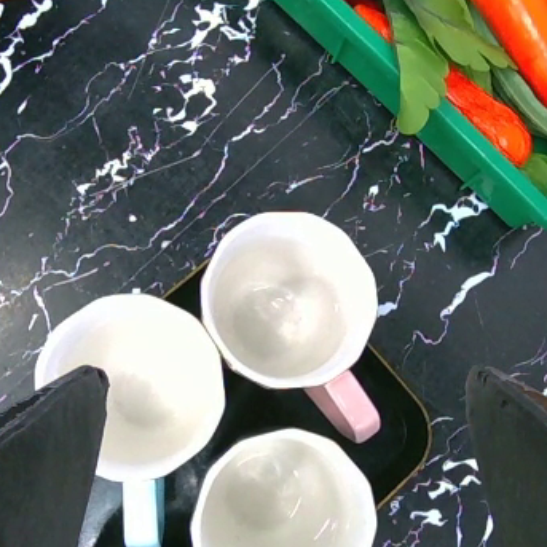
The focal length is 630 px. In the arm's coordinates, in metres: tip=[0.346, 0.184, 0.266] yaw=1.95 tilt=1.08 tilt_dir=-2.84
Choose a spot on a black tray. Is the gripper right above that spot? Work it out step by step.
Black tray: at (393, 456)
Spot straight below the gripper: (235, 417)
Offset right in the image ≈ 0.100 m
Offset up in the image ≈ -0.025 m
Image right, in the arm's axes = (cos(yaw), sin(yaw)) = (cos(1.95), sin(1.95)) = (-0.370, 0.929)
Image up, in the arm's axes = (-sin(yaw), cos(yaw)) = (-0.929, -0.370)
Move = offset right × image right + offset up × image up = 0.100 × (-0.370, 0.929) + (-0.025) × (-0.929, -0.370) = (-0.014, 0.102) m
Target = tip + move = (0.346, 0.184) + (-0.014, 0.102) = (0.332, 0.286) m
Distance to move = √((-0.014)² + 0.102²) = 0.103 m
Lined up (within 0.02 m)? 0.103 ≥ 0.02, so no
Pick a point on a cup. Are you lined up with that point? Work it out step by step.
Cup: at (286, 289)
Spot straight below the gripper: (235, 417)
Offset right in the image ≈ 0.022 m
Offset up in the image ≈ 0.064 m
Image right, in the arm's axes = (cos(yaw), sin(yaw)) = (cos(1.95), sin(1.95)) = (-0.370, 0.929)
Image up, in the arm's axes = (-sin(yaw), cos(yaw)) = (-0.929, -0.370)
Move = offset right × image right + offset up × image up = 0.022 × (-0.370, 0.929) + 0.064 × (-0.929, -0.370) = (-0.068, -0.003) m
Target = tip + move = (0.346, 0.184) + (-0.068, -0.003) = (0.278, 0.181) m
Distance to move = √((-0.068)² + (-0.003)²) = 0.068 m
Lined up (within 0.02 m)? 0.068 ≥ 0.02, so no
